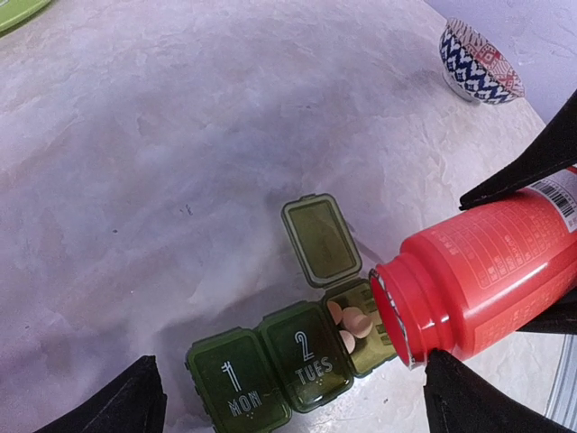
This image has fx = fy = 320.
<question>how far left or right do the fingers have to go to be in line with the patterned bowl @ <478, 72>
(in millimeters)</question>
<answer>178 mm to the right</answer>
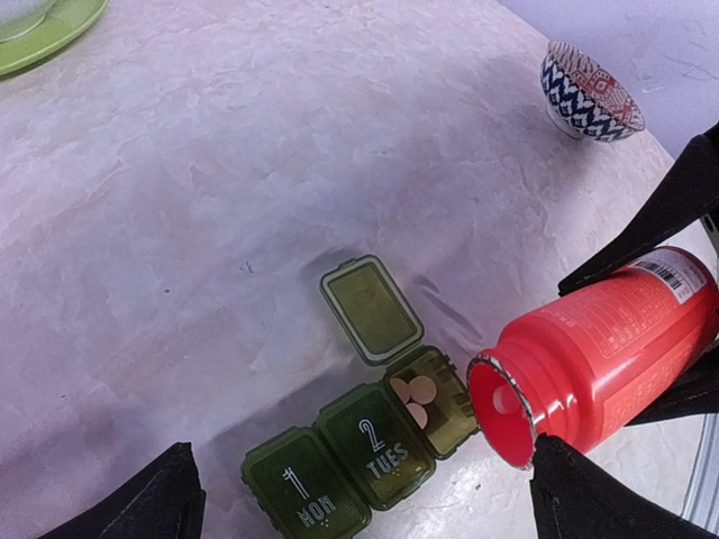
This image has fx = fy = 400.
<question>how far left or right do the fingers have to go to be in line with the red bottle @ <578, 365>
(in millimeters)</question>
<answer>59 mm to the right</answer>
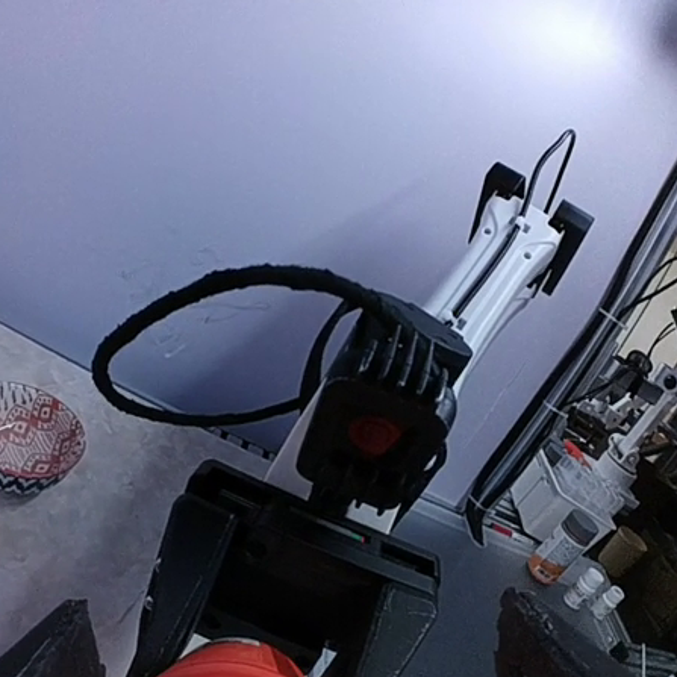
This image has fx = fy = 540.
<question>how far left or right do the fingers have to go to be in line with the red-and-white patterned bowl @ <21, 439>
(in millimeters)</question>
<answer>243 mm to the left</answer>
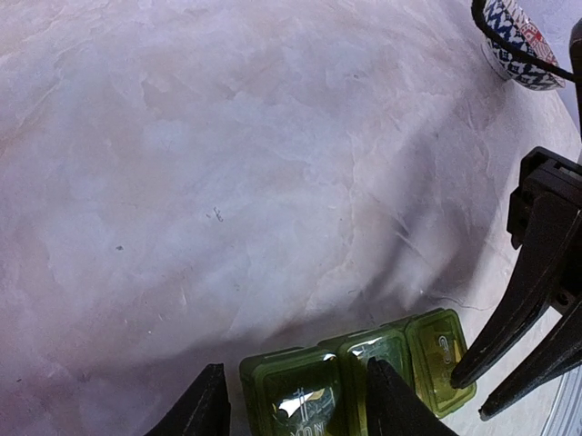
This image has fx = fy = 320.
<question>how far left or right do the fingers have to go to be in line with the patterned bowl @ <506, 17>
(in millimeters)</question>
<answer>185 mm to the right</answer>
